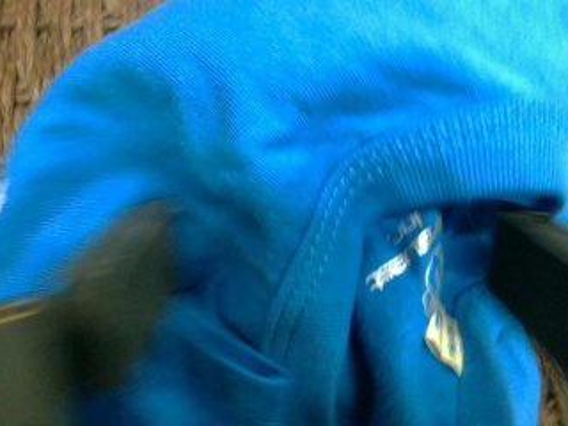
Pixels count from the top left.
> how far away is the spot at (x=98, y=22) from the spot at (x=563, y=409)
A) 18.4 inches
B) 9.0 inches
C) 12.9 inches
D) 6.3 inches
B) 9.0 inches
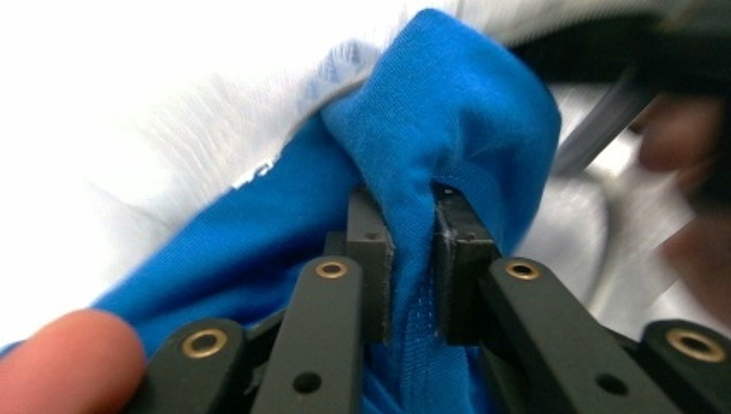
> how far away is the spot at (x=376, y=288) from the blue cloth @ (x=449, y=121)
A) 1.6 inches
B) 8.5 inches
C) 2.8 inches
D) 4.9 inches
A) 1.6 inches
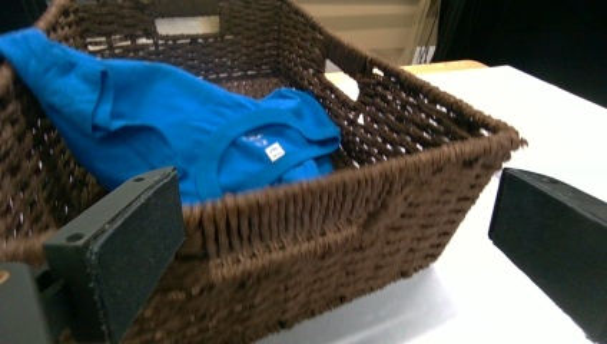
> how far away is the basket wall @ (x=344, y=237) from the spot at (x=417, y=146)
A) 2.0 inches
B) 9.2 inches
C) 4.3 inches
C) 4.3 inches
